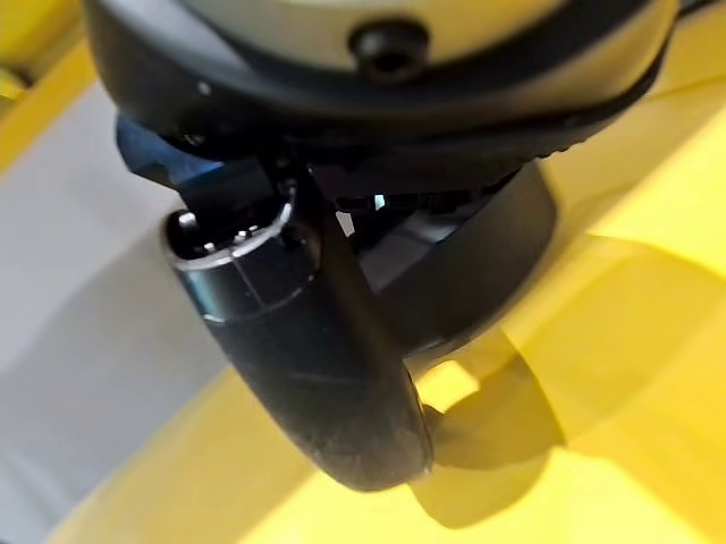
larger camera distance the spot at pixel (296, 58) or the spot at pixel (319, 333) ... the spot at pixel (319, 333)
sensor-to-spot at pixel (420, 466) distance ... 0.093 m
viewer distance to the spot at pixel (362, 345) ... 0.070 m
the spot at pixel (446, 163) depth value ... 0.062 m
